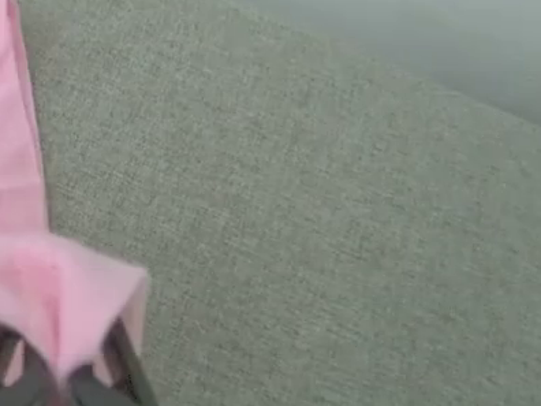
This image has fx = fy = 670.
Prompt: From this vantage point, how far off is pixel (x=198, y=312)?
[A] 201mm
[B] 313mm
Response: A

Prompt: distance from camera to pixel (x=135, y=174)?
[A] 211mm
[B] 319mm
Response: A

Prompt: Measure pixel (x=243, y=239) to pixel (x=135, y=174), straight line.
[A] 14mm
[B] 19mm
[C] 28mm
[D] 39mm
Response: D

